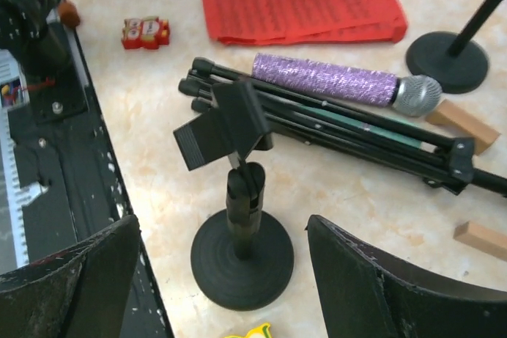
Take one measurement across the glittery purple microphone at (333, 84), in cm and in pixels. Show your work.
True size ≈ 23.6 cm
Opposite edges: (252, 73), (440, 99)
Size in pixels = √((440 − 252)² + (99 − 73)²) = 190 px
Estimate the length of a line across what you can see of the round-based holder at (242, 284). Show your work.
True size ≈ 10.8 cm
Opposite edges: (190, 258), (293, 263)
Size in pixels = √((293 − 190)² + (263 − 258)²) = 103 px
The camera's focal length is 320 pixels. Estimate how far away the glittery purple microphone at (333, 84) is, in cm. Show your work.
Depth = focal length × true size ÷ size in pixels = 320 × 23.6 ÷ 190 = 39.7 cm
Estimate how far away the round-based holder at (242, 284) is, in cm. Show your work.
Depth = focal length × true size ÷ size in pixels = 320 × 10.8 ÷ 103 = 33.6 cm
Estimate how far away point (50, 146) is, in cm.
40.4
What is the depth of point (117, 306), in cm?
11.7
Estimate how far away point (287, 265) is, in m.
0.326
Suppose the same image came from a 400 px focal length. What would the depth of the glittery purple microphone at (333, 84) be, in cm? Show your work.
Depth = focal length × true size ÷ size in pixels = 400 × 23.6 ÷ 190 = 49.7 cm
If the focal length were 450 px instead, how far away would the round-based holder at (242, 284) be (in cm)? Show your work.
Depth = focal length × true size ÷ size in pixels = 450 × 10.8 ÷ 103 = 47.2 cm
